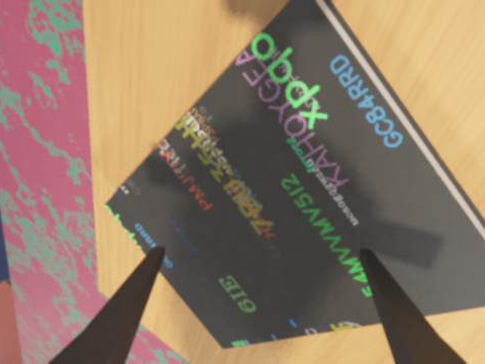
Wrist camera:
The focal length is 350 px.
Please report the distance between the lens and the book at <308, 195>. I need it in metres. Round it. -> 0.15 m
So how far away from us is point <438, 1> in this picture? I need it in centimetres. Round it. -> 11 cm
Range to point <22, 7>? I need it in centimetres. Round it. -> 22 cm
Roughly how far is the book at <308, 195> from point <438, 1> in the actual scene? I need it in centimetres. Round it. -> 8 cm
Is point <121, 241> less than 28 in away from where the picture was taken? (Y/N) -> Y
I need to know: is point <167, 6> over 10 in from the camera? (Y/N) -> N
